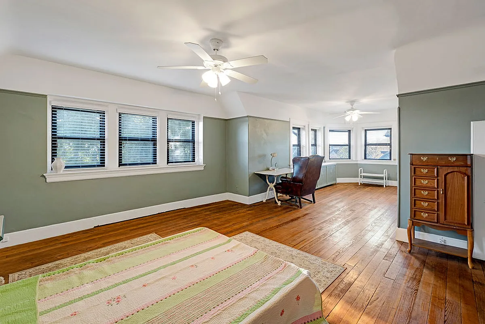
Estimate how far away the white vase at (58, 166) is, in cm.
353.3
